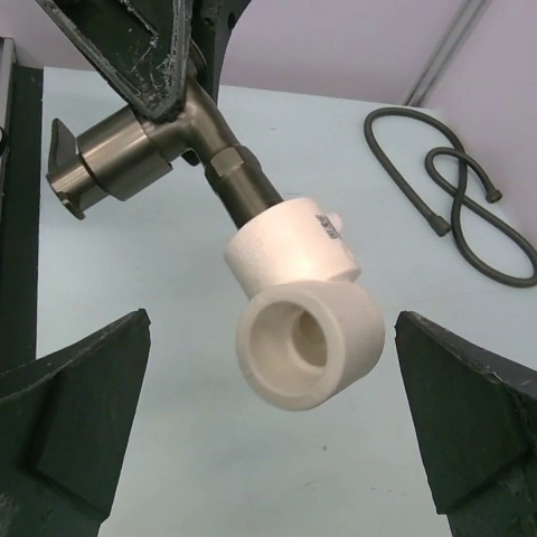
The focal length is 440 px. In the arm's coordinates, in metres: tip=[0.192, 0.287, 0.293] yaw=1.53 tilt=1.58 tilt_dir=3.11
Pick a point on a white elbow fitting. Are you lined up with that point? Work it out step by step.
White elbow fitting: at (299, 323)
Spot straight below the gripper: (272, 320)
Error right in the image ≈ 0.003 m
Error up in the image ≈ -0.013 m
Image right, in the arm's axes = (cos(yaw), sin(yaw)) = (cos(1.53), sin(1.53)) = (0.041, 0.999)
Image up, in the arm's axes = (-sin(yaw), cos(yaw)) = (-0.999, 0.041)
Move = error right · image right + error up · image up = 0.003 · (0.041, 0.999) + (-0.013) · (-0.999, 0.041) = (0.013, 0.002) m
Goal = tip + move = (0.192, 0.287) + (0.013, 0.002) = (0.205, 0.289) m
Length of the move = √(0.013² + 0.002²) = 0.013 m
Lined up (within 0.02 m)? 0.013 < 0.02, so yes
